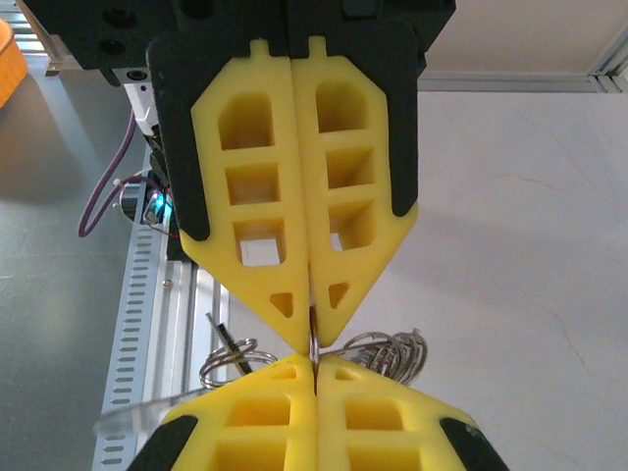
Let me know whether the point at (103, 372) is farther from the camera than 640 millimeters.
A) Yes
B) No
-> B
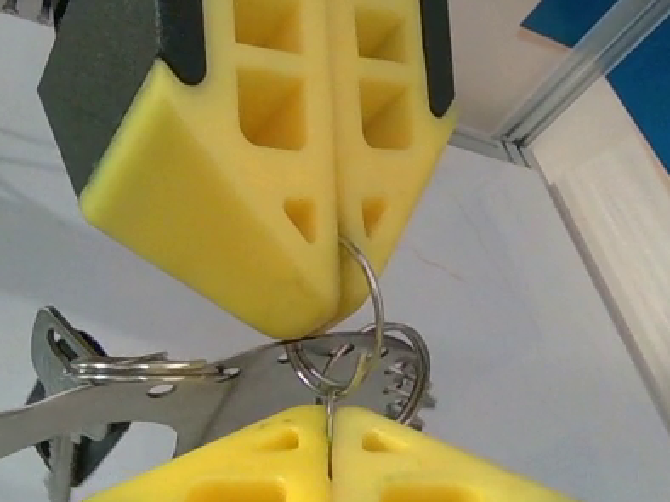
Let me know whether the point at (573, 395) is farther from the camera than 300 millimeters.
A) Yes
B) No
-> A
